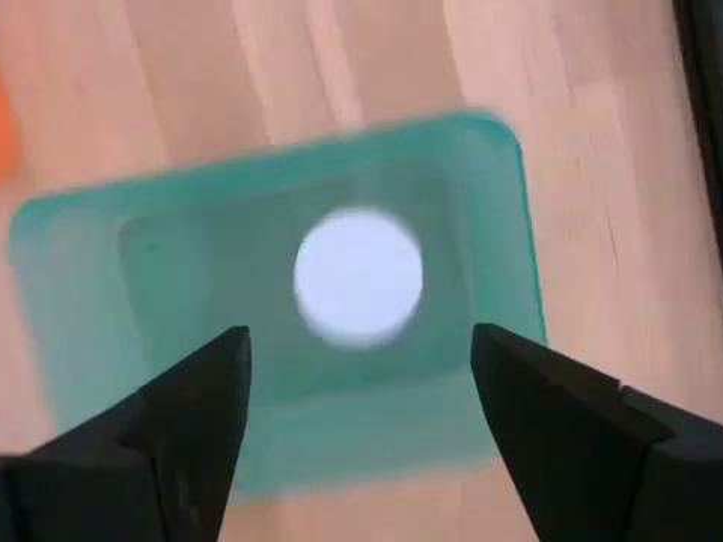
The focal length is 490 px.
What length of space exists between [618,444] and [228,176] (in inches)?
7.78

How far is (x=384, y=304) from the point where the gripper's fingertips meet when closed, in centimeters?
5.3

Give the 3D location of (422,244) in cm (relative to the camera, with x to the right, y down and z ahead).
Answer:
(2.8, -1.2, 23.4)

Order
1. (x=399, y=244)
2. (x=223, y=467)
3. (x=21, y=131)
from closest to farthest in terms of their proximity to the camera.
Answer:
1. (x=223, y=467)
2. (x=399, y=244)
3. (x=21, y=131)

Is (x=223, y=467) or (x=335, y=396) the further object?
(x=335, y=396)

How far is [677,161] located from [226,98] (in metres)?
0.211

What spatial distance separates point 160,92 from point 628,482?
9.01 inches

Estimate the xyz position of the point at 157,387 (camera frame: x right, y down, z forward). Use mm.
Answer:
(-32, 18, 73)

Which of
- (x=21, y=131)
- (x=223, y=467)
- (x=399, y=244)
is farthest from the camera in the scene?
(x=21, y=131)

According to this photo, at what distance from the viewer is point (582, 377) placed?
8.3 cm

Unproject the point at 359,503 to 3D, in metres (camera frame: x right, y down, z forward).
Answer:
(-0.002, 0.120, 0.250)

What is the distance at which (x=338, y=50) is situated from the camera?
222 millimetres

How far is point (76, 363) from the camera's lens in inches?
9.14

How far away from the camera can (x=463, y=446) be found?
0.815 ft

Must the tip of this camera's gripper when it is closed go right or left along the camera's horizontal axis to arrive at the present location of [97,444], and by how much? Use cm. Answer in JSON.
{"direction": "left", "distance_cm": 3.3}

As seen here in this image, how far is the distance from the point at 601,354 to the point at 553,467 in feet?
0.616

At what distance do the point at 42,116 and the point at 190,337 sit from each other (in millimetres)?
126

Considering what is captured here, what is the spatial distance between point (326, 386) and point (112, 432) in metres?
0.184

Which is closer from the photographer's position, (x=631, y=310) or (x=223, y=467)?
(x=223, y=467)

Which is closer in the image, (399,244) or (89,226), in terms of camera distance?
(399,244)

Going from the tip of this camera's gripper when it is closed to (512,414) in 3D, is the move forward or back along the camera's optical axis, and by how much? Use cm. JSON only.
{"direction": "back", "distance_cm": 1.9}

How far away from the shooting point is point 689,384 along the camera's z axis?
0.250m

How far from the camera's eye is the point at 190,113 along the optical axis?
0.726 feet

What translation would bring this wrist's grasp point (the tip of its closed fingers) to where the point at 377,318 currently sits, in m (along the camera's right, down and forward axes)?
(0.004, -0.003, 0.052)

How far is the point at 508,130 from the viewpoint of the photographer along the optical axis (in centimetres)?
23.1

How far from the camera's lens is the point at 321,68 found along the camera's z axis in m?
0.222

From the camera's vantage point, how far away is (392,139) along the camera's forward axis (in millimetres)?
228
